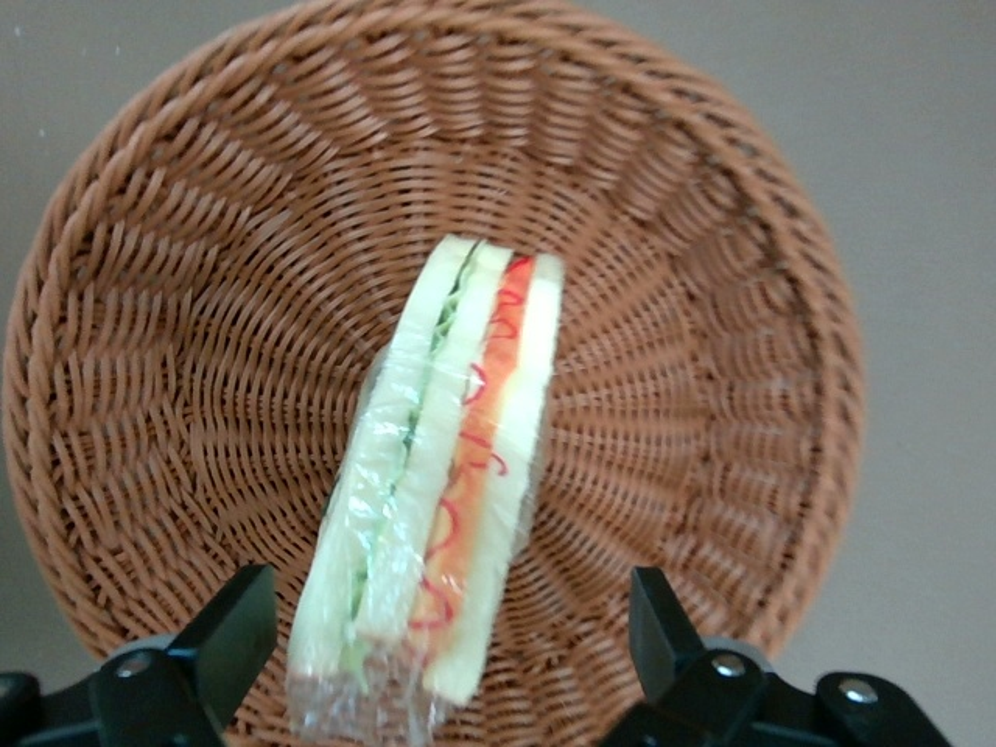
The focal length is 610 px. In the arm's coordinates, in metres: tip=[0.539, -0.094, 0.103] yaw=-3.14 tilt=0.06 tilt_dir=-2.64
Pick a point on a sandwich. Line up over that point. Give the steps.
Sandwich: at (450, 467)
Where the gripper would land: (457, 574)
Error right in the picture ≈ -0.002 m
Error up in the picture ≈ 0.029 m
Picture right, in the arm's axes = (cos(yaw), sin(yaw)) = (cos(-3.14), sin(-3.14)) = (-1.000, -0.002)
Picture up, in the arm's axes = (-sin(yaw), cos(yaw)) = (0.002, -1.000)
Move = error right * picture right + error up * picture up = -0.002 * (-1.000, -0.002) + 0.029 * (0.002, -1.000) = (0.002, -0.029) m
Target = tip + move = (0.539, -0.094) + (0.002, -0.029) = (0.541, -0.123) m
Distance to move = sqrt(0.002^2 + (-0.029)^2) = 0.029 m
Already lined up (within 0.02 m)? 0.029 >= 0.02, so no
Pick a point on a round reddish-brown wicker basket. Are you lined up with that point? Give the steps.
Round reddish-brown wicker basket: at (701, 310)
Where the gripper would land: (457, 574)
Error right in the picture ≈ 0.098 m
Error up in the picture ≈ 0.069 m
Picture right, in the arm's axes = (cos(yaw), sin(yaw)) = (cos(-3.14), sin(-3.14)) = (-1.000, -0.002)
Picture up, in the arm's axes = (-sin(yaw), cos(yaw)) = (0.002, -1.000)
Move = error right * picture right + error up * picture up = 0.098 * (-1.000, -0.002) + 0.069 * (0.002, -1.000) = (-0.098, -0.069) m
Target = tip + move = (0.539, -0.094) + (-0.098, -0.069) = (0.441, -0.163) m
Distance to move = sqrt((-0.098)^2 + (-0.069)^2) = 0.120 m
Lined up (within 0.02 m)? 0.120 >= 0.02, so no
